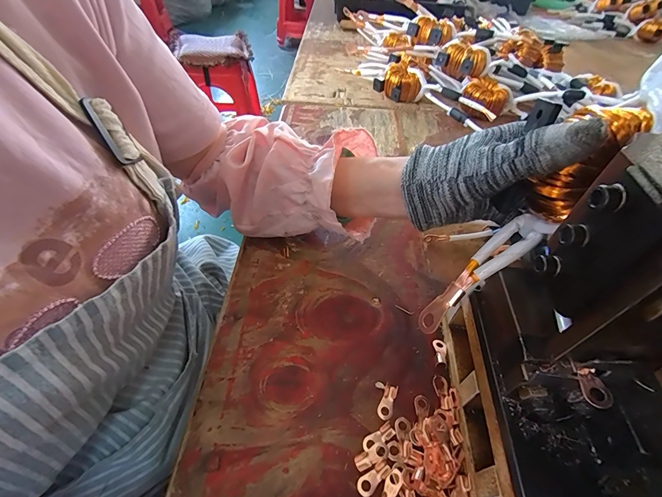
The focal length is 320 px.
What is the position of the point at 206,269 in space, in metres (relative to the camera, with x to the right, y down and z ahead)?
(-0.163, 0.027, 0.433)

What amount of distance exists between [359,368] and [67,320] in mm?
192

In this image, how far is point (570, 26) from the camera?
98.5cm

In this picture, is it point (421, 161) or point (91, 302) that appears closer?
point (91, 302)

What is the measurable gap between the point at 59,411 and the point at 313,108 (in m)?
0.520

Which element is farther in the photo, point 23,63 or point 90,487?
point 90,487

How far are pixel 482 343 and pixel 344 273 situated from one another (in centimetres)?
14.9

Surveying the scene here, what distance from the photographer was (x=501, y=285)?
7.96 inches

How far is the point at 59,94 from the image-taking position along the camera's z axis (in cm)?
17.0

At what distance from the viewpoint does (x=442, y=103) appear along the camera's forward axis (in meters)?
0.549

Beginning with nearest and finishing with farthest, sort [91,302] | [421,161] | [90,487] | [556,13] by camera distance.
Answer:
[91,302] < [421,161] < [90,487] < [556,13]

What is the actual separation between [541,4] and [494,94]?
952 mm

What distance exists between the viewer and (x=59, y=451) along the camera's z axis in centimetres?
21.2

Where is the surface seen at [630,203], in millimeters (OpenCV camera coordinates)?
(104, -16, 108)

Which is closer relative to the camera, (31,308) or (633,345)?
(633,345)

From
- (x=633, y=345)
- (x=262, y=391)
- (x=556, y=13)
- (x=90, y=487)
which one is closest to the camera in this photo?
(x=633, y=345)

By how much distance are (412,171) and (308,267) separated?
15.5 cm

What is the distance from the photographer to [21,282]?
0.505 feet

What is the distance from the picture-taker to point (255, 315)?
11.42 inches

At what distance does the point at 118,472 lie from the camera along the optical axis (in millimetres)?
278

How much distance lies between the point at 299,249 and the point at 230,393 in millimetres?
153

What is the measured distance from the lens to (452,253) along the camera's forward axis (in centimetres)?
35.3

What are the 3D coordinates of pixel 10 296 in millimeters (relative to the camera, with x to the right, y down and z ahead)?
(-143, 21, 150)
